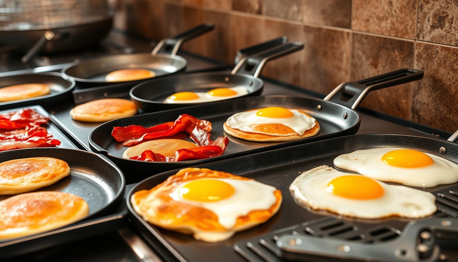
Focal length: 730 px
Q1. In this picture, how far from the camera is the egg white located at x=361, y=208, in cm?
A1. 65.3

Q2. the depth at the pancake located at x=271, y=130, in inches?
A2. 33.4

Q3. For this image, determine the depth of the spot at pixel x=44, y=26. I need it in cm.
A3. 130.8

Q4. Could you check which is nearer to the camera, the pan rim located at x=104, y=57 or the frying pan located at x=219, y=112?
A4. frying pan

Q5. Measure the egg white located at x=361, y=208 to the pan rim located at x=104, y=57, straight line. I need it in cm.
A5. 71.0

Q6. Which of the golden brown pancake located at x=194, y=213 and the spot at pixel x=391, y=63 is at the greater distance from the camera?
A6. spot at pixel x=391, y=63

